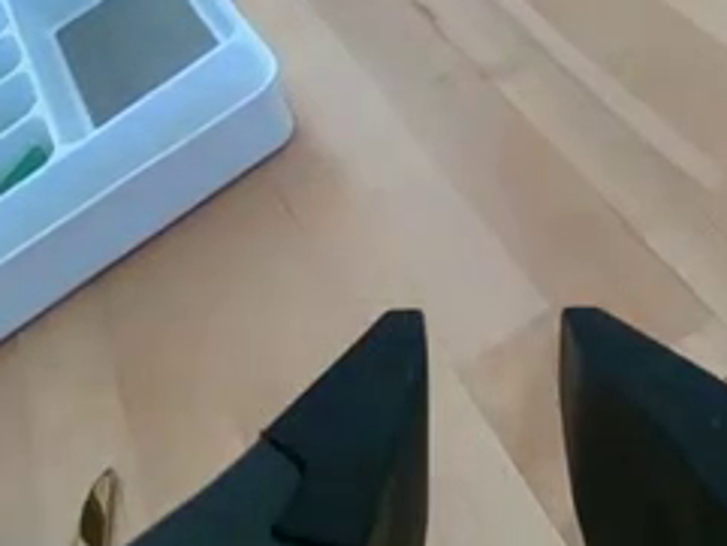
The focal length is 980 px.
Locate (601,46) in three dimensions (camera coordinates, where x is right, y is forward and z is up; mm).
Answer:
(120, 483, 113)

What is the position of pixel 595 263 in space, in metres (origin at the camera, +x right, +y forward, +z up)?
(0.096, 0.407, 0.004)

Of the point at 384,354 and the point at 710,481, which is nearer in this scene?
the point at 710,481

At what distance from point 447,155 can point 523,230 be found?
2.76 inches

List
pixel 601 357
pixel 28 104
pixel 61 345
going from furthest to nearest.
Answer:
pixel 28 104
pixel 61 345
pixel 601 357

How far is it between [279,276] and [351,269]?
4.1 centimetres

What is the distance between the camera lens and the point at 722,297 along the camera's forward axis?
0.372m

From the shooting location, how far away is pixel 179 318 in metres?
0.493

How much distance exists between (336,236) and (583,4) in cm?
18.1

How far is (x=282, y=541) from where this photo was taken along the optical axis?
2.47 inches

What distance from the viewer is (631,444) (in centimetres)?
8.2

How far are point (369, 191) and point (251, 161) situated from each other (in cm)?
7.7

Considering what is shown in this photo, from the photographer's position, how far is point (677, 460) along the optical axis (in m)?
0.072

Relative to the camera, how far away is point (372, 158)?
0.505 m

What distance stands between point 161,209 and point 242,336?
0.101 m

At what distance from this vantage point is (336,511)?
6.6 cm

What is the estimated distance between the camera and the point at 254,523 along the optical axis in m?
0.065

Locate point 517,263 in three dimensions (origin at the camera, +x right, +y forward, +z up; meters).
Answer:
(0.066, 0.424, 0.004)

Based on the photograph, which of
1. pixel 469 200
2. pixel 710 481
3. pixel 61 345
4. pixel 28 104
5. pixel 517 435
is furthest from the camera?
pixel 28 104

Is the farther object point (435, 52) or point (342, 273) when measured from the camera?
point (435, 52)

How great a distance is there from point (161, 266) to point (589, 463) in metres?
0.447

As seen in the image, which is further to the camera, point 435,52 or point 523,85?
point 435,52

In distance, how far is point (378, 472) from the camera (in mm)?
72
